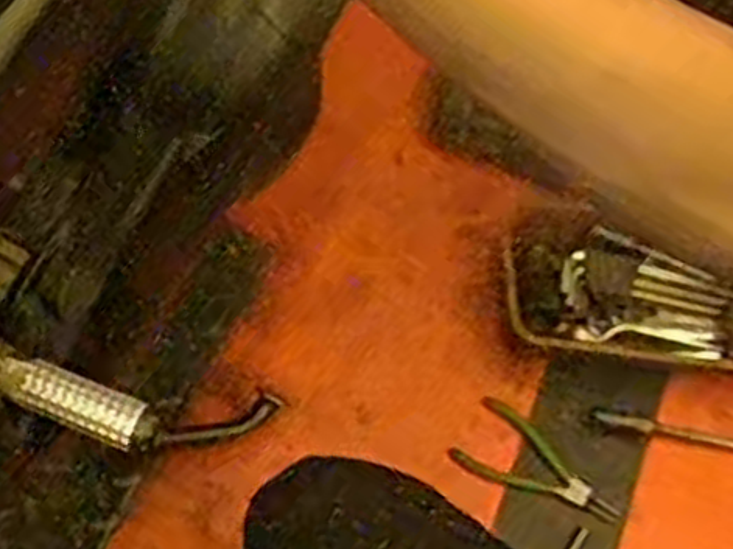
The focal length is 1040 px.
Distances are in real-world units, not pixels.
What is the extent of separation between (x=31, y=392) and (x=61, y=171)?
0.407 meters

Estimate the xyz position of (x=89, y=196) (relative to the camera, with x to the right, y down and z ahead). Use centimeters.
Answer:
(-24.0, -6.7, 87.7)

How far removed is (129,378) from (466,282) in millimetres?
317

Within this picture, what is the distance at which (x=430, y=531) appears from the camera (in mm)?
724

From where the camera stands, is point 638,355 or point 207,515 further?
point 638,355

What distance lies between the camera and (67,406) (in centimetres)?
49.8

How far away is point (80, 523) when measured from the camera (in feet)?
2.898

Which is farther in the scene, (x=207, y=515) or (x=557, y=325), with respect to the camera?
(x=557, y=325)

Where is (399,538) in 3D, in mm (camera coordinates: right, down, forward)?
(18, 174, 716)

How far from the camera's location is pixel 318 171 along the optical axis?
3.182 ft

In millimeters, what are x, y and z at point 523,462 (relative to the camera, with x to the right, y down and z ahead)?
(130, 161, 957)

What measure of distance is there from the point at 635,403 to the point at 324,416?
0.276 meters

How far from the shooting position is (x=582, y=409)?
39.21 inches

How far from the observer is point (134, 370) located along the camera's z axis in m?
0.908

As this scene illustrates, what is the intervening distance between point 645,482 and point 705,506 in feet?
0.167

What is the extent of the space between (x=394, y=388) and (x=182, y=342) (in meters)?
0.195

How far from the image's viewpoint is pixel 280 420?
3.044 ft

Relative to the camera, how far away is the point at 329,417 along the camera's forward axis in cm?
93.8

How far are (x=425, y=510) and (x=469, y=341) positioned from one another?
270 millimetres

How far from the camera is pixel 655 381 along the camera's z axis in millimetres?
996
